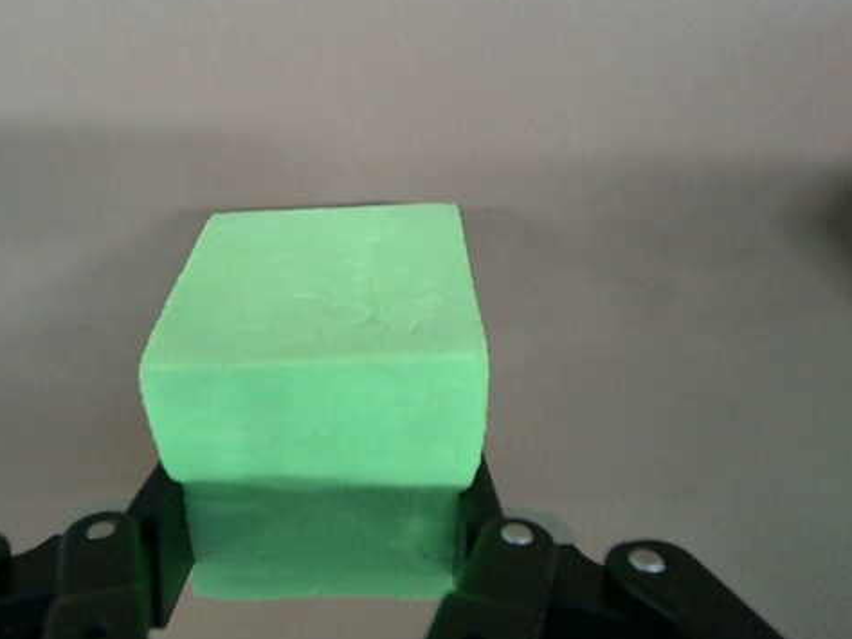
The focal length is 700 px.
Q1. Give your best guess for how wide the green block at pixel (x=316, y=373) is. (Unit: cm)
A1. 5.7 cm

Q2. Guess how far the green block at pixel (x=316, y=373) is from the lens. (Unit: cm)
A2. 11.2 cm

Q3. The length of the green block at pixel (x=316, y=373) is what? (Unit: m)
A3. 0.080 m

